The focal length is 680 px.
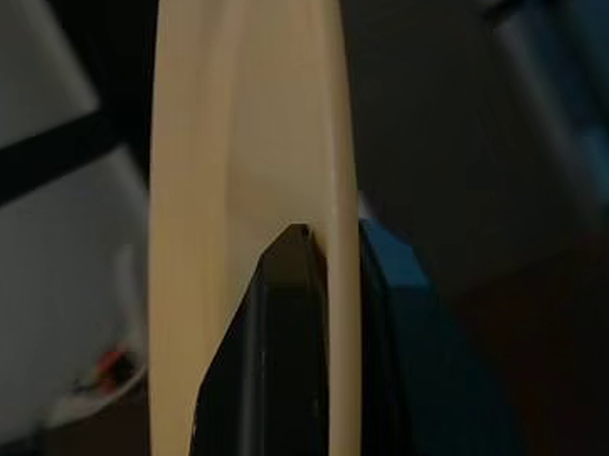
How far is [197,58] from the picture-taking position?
0.176m

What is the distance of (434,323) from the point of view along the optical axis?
8.1 centimetres

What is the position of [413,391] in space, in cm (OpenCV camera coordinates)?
(1.1, 1.6, 7.2)

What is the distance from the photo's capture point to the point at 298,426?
68 millimetres

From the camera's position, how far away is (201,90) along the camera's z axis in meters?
0.179

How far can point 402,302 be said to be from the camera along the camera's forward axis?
8.2cm

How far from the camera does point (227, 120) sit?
16.7cm

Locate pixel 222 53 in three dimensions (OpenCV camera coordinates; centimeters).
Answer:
(-2.0, -4.3, 16.5)

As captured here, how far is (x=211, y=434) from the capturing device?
0.070m

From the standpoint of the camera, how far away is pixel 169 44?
18.4cm

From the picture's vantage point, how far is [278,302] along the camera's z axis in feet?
0.258
